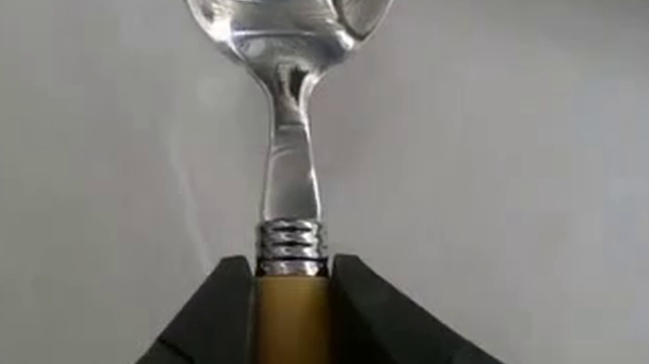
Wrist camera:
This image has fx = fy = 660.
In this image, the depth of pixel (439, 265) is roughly 5.6 inches.
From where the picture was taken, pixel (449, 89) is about 6.1 inches away.
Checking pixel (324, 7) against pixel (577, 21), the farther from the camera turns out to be pixel (577, 21).
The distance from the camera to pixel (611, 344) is 5.5 inches.
